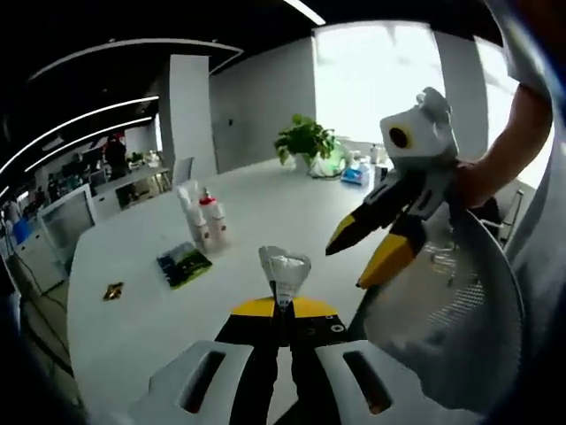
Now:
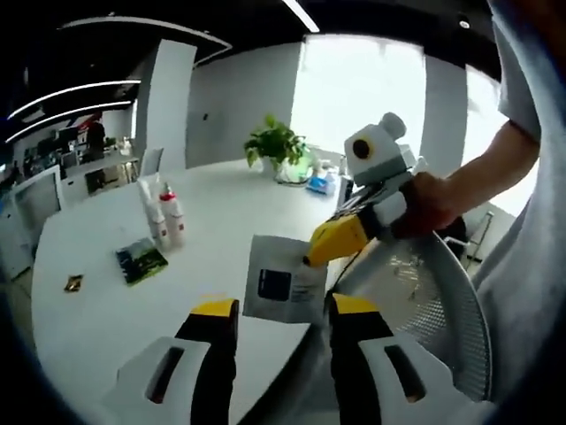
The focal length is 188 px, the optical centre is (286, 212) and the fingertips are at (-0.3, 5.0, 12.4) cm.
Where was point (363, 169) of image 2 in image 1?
[404, 158]
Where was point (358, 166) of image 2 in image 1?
[399, 155]
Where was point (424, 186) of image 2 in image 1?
[459, 171]
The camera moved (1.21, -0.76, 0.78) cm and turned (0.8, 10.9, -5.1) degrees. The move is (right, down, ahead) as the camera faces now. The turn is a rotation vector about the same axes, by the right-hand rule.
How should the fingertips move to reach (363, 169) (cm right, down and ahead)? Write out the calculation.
Same point in image 1: (404, 158)
Lens distortion: too large to triangulate
Depth ~ 19.5 cm
Right of the camera ~ 8.7 cm
Down from the camera ~ -4.8 cm
From the fingertips = (right, down, depth) - fingertips = (8.7, -4.8, 19.5) - (-0.3, 5.0, 12.4) = (9.0, -9.8, 7.1) cm
Would the fingertips close on that exact spot? no
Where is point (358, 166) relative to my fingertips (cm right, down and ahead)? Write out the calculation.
Same point in image 1: (399, 155)
Lens distortion: too large to triangulate
Depth ~ 19.8 cm
Right of the camera ~ 8.2 cm
Down from the camera ~ -5.2 cm
From the fingertips = (right, down, depth) - fingertips = (8.2, -5.2, 19.8) - (-0.3, 5.0, 12.4) = (8.5, -10.2, 7.4) cm
Would the fingertips close on that exact spot? no
